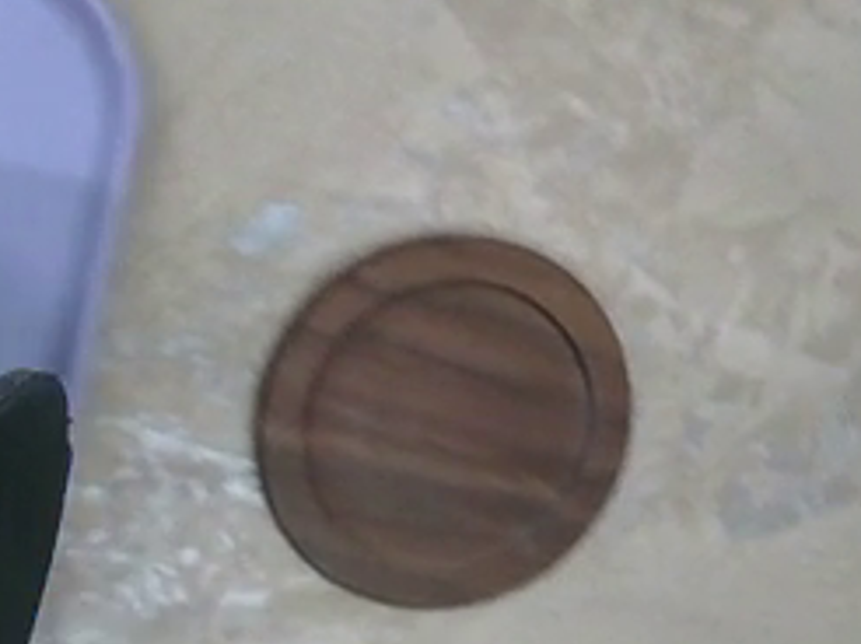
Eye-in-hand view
sensor-to-dark coaster at (446, 393) distance (millimetres): 321
the dark coaster at (446, 393) width estimate (millimetres): 89
